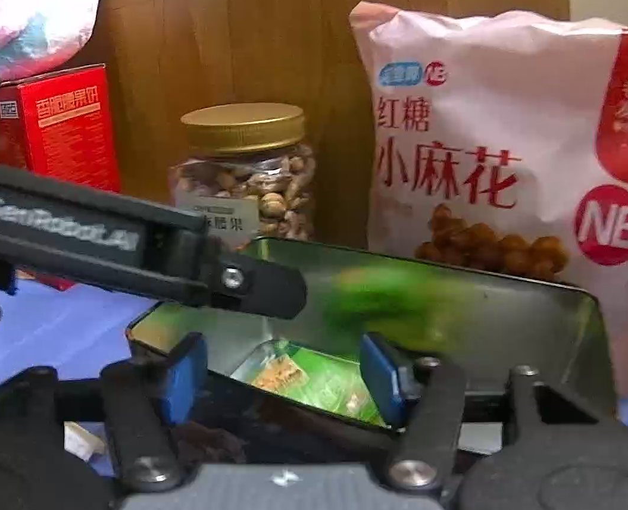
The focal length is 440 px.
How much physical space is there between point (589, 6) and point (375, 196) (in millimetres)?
206

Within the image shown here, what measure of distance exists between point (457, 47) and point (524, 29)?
0.137 feet

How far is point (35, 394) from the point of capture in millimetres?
70

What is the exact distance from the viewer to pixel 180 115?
378 mm

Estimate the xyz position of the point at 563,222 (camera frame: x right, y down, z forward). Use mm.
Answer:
(132, -15, 207)

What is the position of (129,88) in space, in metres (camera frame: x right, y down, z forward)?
(-0.180, -0.163, 0.387)

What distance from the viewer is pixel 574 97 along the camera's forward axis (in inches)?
7.93

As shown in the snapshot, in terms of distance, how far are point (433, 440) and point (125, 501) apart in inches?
1.89

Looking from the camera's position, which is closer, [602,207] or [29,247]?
[29,247]

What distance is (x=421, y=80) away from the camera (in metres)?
0.237

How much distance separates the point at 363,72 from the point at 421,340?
189mm

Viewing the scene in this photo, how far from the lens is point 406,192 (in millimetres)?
263

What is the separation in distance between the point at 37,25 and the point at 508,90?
351mm

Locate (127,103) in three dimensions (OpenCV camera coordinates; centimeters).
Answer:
(-18.5, -15.1, 39.5)

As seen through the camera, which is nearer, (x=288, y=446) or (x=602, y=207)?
(x=288, y=446)

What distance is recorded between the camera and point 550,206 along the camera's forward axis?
21.0 centimetres

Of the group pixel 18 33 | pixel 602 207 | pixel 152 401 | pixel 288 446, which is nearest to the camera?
pixel 152 401

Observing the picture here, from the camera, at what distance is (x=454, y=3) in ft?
0.829

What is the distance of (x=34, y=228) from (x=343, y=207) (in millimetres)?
282

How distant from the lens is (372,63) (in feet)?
0.871

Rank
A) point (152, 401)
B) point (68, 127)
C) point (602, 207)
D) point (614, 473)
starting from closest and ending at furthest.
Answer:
point (614, 473) → point (152, 401) → point (602, 207) → point (68, 127)

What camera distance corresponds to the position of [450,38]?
0.223 m

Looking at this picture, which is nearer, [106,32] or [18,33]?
[18,33]
